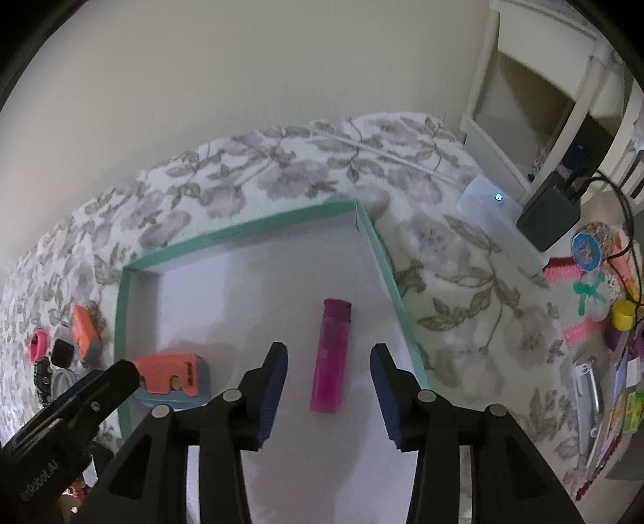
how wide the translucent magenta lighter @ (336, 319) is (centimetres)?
I'd put it at 2.0 centimetres.

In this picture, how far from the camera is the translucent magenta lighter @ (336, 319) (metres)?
It's 0.172 metres away.

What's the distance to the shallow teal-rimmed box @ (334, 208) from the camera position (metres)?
Roughly 0.199 metres.

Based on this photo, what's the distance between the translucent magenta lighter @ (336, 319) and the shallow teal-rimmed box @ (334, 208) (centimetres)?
Close to 9.1 centimetres.

